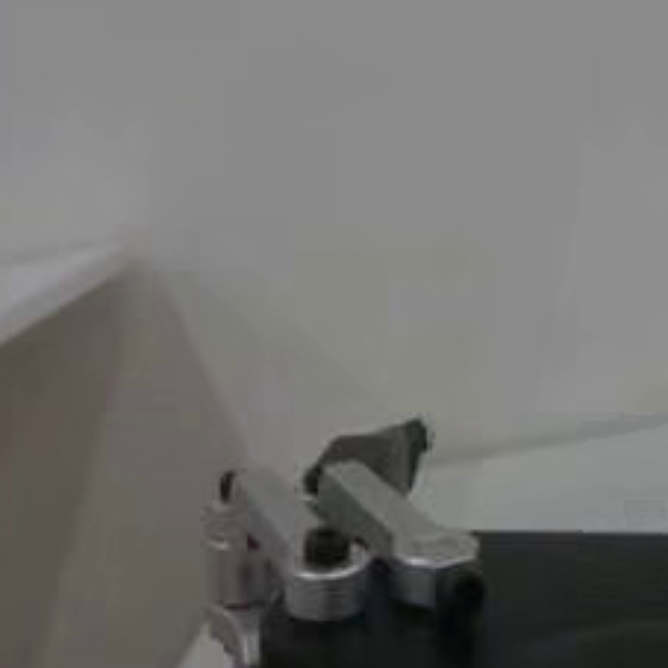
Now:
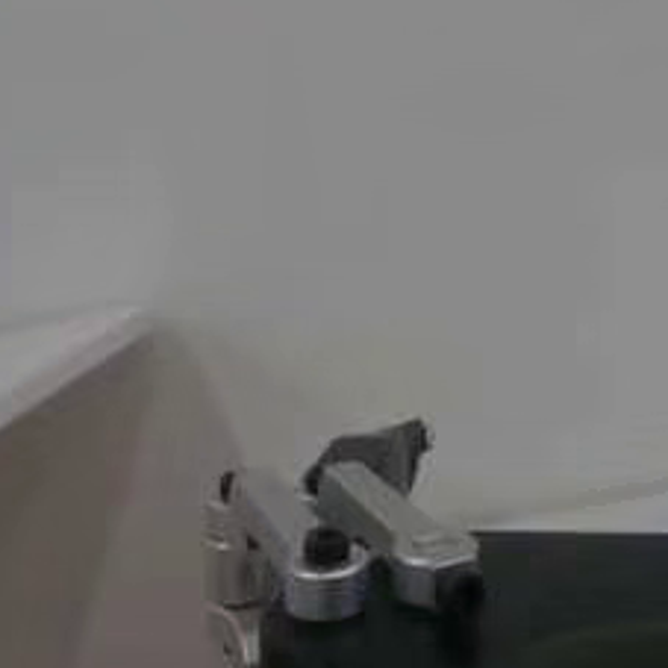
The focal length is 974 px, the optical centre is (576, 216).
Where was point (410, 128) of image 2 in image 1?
[386, 67]
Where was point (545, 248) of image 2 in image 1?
[521, 188]
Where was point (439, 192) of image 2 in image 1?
[415, 132]
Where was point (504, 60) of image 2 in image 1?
out of view
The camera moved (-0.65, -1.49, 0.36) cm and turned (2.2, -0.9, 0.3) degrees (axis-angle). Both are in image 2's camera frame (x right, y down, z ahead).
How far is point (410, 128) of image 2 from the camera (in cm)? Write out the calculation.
Match in image 1: (386, 67)
Lens distortion: small
With the camera's turn undone = (386, 67) rotated by (-2.2, 0.9, -0.3) degrees = (402, 106)
Shift in y = 106 − 128 = -22 px
Pixels from centre = 106 − 216 = -110 px
Depth = (focal length × move down − pixels from centre × move ahead) / shift = (974 × (-1.49) − (-110) × 0.36) / (-22) = (-1451.26 − (-39.6)) / (-22) = -1411.66 / (-22) = 64.2 cm
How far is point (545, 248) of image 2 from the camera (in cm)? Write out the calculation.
Match in image 1: (521, 188)
Lens distortion: small
With the camera's turn undone = (521, 188) rotated by (-2.2, 0.9, -0.3) degrees = (536, 226)
Shift in y = 226 − 248 = -22 px
Pixels from centre = 226 − 216 = 10 px
Depth = (focal length × move down − pixels from centre × move ahead) / shift = (974 × (-1.49) − 10 × 0.36) / (-22) = (-1451.26 − 3.6) / (-22) = -1454.86 / (-22) = 66.1 cm
